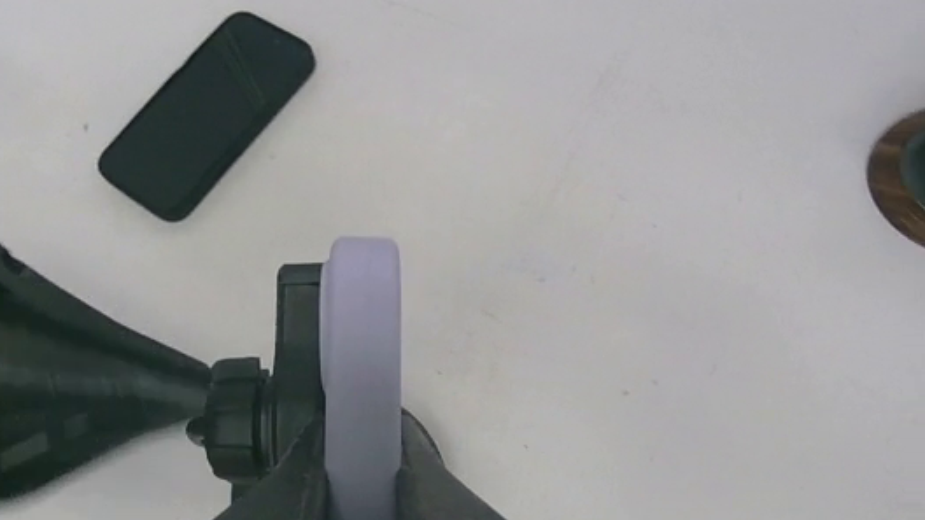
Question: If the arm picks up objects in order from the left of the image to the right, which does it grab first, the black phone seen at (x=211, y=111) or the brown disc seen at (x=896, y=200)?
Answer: the black phone

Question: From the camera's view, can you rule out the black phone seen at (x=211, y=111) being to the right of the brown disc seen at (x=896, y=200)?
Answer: yes

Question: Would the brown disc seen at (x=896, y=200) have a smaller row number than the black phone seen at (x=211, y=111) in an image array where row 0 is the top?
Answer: no

